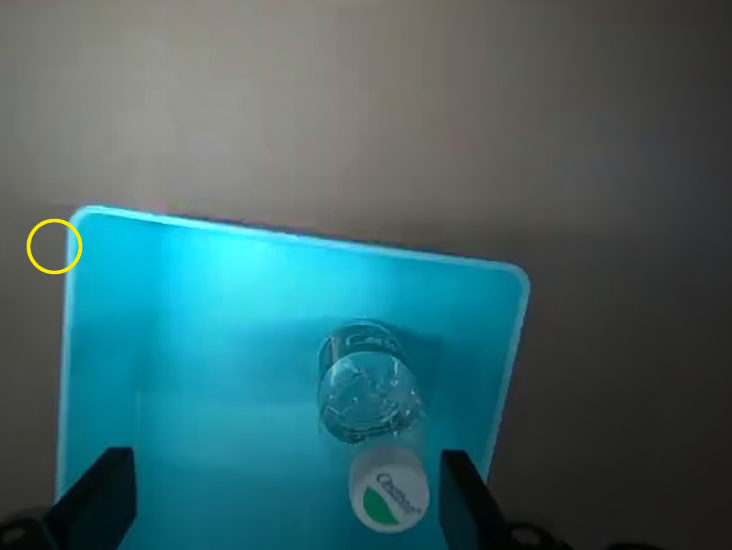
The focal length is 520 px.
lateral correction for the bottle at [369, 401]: right
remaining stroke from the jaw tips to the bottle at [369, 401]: 11.7 centimeters
